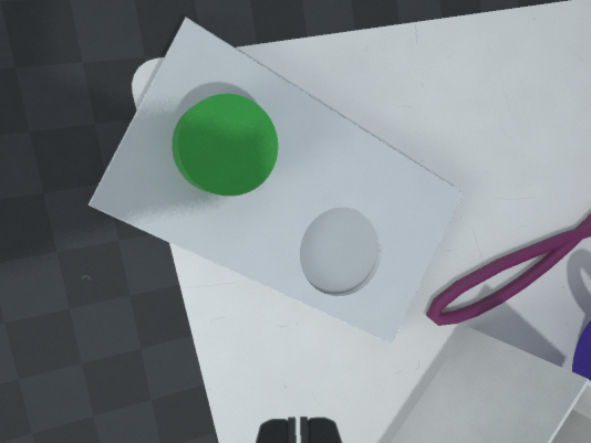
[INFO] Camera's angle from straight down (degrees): 20
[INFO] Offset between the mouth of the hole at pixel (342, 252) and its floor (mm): 4
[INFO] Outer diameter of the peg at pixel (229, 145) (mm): 38
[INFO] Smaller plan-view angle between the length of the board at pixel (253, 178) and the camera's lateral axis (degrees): 28
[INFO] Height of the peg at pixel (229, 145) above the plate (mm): 19
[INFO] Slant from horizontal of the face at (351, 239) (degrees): 0
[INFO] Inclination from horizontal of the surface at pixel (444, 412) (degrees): 90
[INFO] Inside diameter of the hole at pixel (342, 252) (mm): 41
